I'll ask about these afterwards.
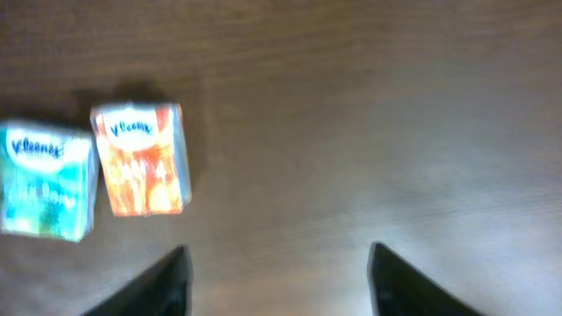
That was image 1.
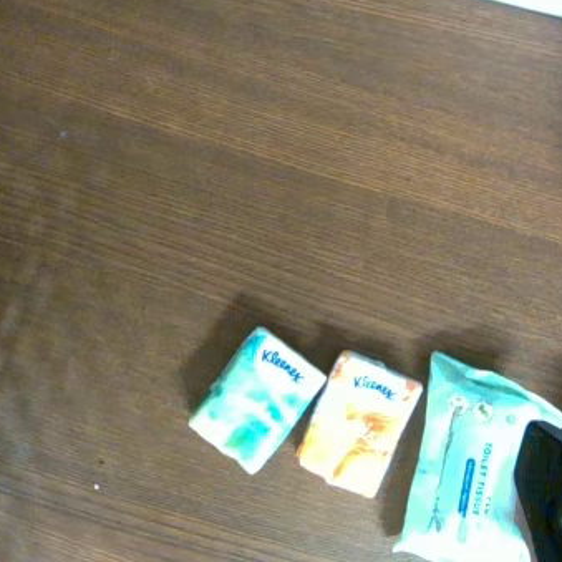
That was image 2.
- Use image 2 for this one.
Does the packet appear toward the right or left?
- Right.
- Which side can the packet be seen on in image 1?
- Left.
